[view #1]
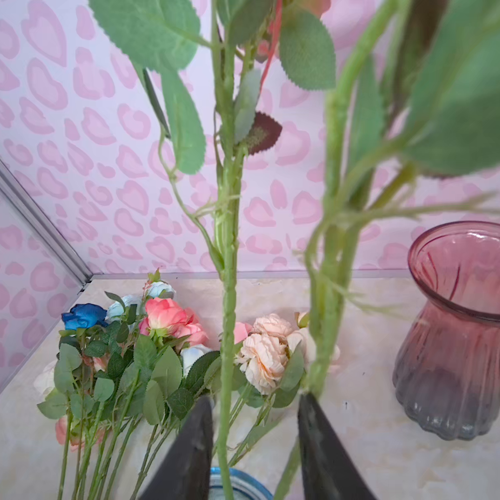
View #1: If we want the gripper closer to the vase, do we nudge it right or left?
Right.
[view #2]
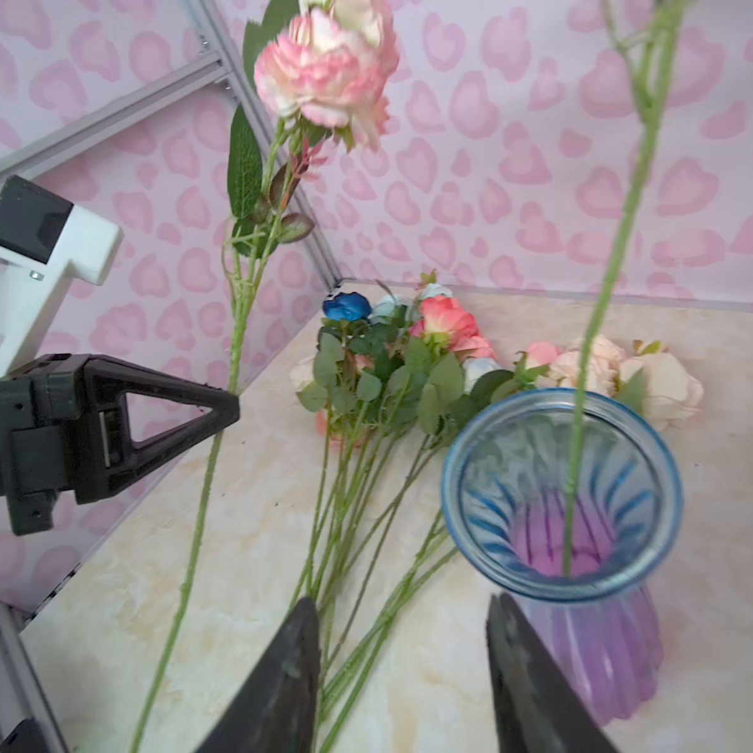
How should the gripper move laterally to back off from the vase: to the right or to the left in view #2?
Left.
